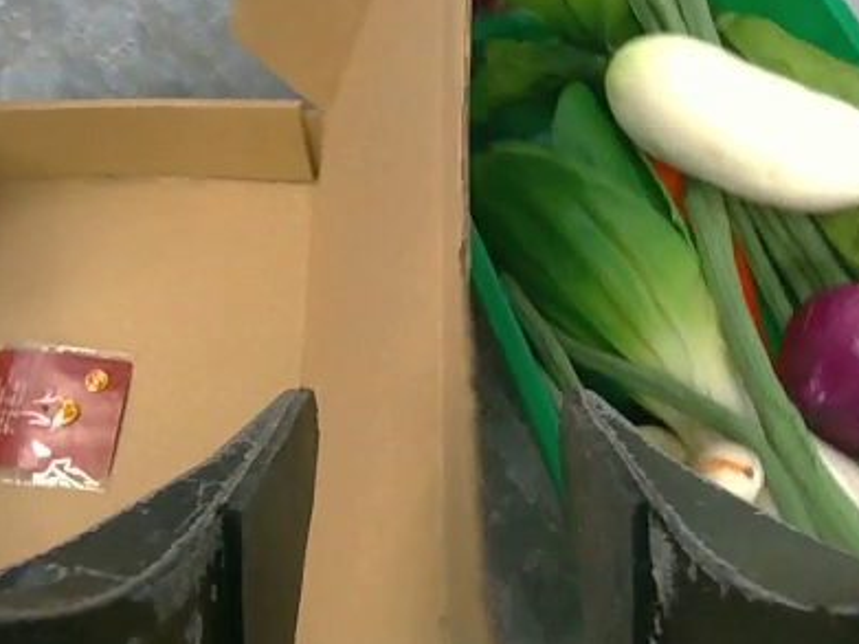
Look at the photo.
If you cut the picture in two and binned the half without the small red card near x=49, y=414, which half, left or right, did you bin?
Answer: right
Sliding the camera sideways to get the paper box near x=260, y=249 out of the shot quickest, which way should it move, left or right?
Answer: right
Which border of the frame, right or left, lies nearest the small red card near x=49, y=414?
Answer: left
